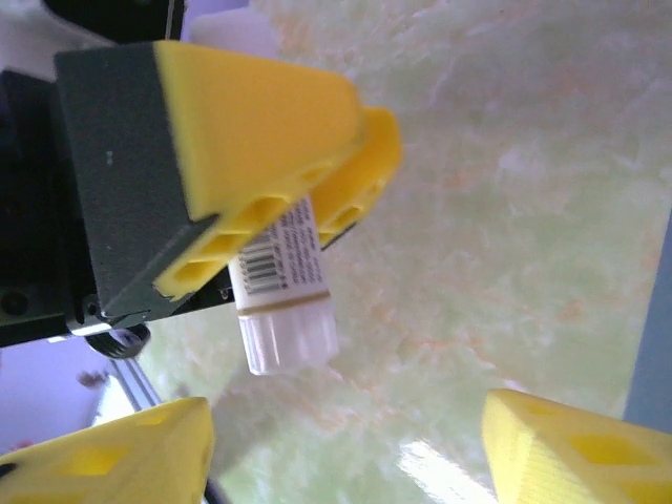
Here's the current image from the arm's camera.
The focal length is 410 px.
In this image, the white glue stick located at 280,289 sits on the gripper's left.
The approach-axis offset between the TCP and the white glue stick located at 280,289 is 1.6cm.
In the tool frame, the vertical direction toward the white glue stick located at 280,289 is up.
